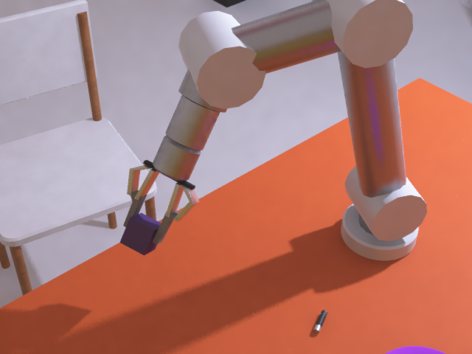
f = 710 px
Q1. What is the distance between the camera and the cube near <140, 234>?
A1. 45 in.

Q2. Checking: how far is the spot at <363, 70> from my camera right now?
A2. 41 in.

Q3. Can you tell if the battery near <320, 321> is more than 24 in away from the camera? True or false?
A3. True.

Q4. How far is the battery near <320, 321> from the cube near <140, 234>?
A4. 13 in.

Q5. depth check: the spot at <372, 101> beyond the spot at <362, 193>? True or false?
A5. False.

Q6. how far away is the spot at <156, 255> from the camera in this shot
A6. 51 in.

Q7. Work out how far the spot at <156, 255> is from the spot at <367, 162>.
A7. 16 in.

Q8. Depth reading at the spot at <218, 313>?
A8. 47 in.

